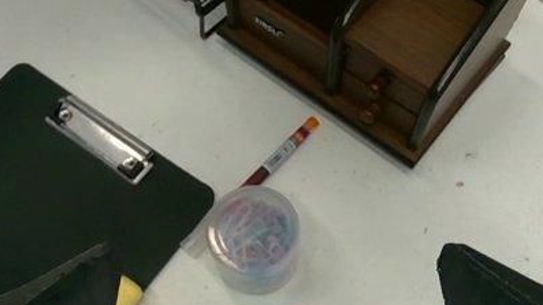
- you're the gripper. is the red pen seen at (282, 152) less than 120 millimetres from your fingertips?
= No.
